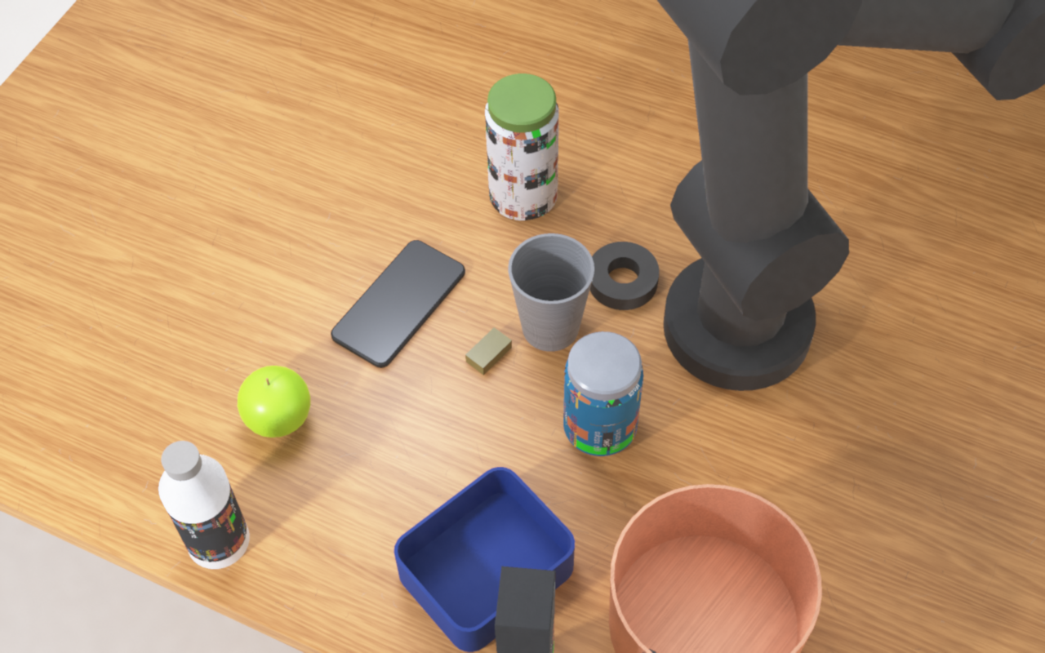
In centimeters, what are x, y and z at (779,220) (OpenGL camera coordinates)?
(21.1, 8.7, -115.5)

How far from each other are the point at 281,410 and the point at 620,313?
0.347 meters

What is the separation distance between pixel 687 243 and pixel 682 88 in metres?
0.212

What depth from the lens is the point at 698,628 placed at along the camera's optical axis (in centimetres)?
120.5

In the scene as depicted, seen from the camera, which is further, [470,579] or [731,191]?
[470,579]

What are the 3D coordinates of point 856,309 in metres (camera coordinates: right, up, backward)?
(0.330, 0.017, -1.387)

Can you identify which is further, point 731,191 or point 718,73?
point 731,191

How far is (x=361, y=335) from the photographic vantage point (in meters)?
1.367

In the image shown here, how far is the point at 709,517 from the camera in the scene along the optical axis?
1222mm

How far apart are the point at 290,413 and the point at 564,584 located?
11.47 inches

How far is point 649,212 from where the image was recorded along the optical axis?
4.773 feet

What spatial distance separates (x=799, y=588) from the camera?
3.908 ft

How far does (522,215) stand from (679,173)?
17.8cm

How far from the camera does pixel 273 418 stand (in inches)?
50.06

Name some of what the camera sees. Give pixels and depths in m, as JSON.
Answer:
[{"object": "tray", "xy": [475, 551], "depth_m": 1.248}]

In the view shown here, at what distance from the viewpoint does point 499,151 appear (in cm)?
136.4

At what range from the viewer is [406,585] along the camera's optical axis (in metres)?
1.221

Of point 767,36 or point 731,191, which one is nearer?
point 767,36
